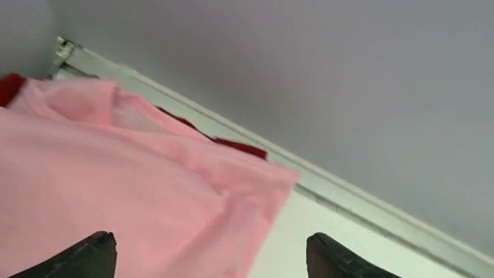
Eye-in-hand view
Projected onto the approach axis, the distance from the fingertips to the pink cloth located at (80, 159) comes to 12.1 centimeters.
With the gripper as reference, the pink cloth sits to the left.
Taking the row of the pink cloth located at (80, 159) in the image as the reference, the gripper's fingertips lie below it.
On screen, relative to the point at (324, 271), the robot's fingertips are higher.
